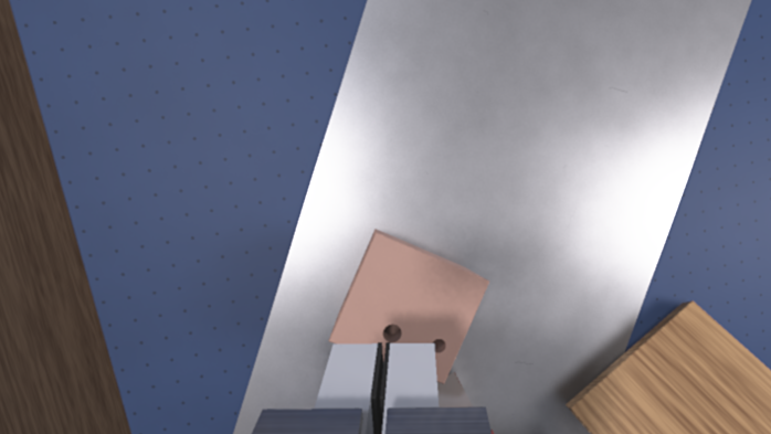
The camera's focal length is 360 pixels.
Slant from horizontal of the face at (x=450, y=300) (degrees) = 0 deg
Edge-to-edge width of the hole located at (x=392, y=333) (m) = 0.01 m
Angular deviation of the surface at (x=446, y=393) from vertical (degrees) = 0 deg
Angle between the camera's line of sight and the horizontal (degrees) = 88 deg
